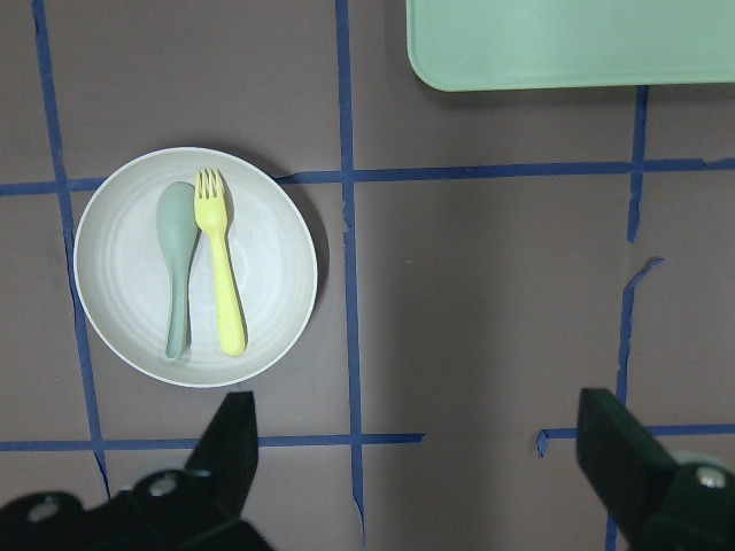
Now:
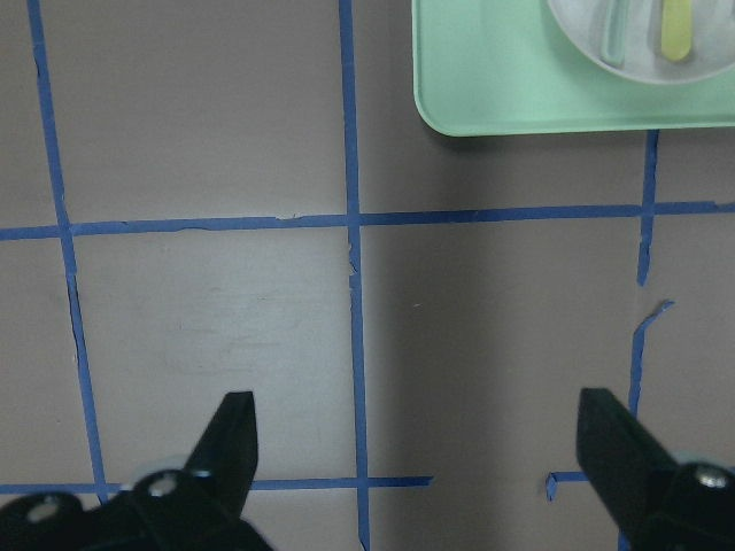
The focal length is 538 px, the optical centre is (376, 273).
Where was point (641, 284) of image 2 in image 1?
[631, 240]
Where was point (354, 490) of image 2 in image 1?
[348, 447]
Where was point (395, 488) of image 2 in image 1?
[388, 445]
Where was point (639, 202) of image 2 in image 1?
[628, 159]
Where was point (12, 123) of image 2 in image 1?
[9, 78]
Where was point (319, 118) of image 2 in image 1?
[314, 74]
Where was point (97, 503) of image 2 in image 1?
[94, 459]
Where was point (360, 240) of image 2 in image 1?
[354, 196]
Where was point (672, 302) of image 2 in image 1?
[661, 259]
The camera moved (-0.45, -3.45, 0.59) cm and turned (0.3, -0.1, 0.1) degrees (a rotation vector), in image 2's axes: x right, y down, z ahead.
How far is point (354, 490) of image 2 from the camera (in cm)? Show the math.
In image 1: (348, 447)
Lens distortion: small
Without the rotation = (348, 447) rotated by (-0.3, 0.1, -0.1) degrees = (349, 450)
Disparity in y = 450 - 490 = -40 px
Pixels from centre = 450 - 273 = 177 px
Depth = (focal length × move down - pixels from centre × move ahead) / disparity = (538 × (-3.45) - 177 × 0.59) / (-40) = (-1856.1 - 104.43) / (-40) = -1960.53 / (-40) = 49.0 cm
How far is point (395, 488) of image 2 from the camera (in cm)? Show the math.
In image 1: (388, 445)
Lens distortion: small
Without the rotation = (388, 445) rotated by (-0.3, 0.1, -0.1) degrees = (389, 448)
Disparity in y = 448 - 488 = -40 px
Pixels from centre = 448 - 273 = 175 px
Depth = (focal length × move down - pixels from centre × move ahead) / disparity = (538 × (-3.45) - 175 × 0.59) / (-40) = (-1856.1 - 103.25) / (-40) = -1959.35 / (-40) = 49.0 cm
